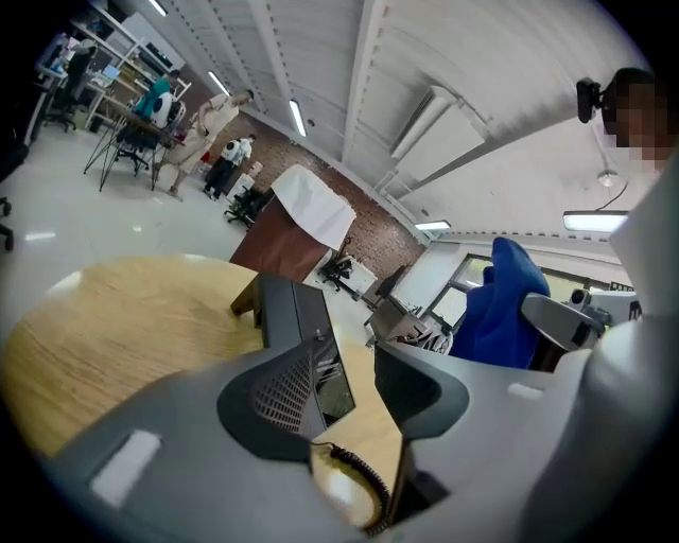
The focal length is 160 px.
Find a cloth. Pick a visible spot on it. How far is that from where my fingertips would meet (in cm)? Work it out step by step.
Where the fingertips would meet: pixel (352, 339), depth ≈ 11.0 cm
Cloth: pixel (321, 213), depth ≈ 73.6 cm
Forward = object depth − fingertip depth = 73.6 − 11.0 = 62.6 cm
Right of the fingertips ≈ -10.2 cm
Down from the fingertips ≈ -30.3 cm
Total distance = √(forward² + right² + down²) = √(62.6² + (-10.2)² + (-30.3)²) = 70.3 cm
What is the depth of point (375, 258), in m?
4.460
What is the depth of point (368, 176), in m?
3.916
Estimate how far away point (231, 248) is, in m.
1.990
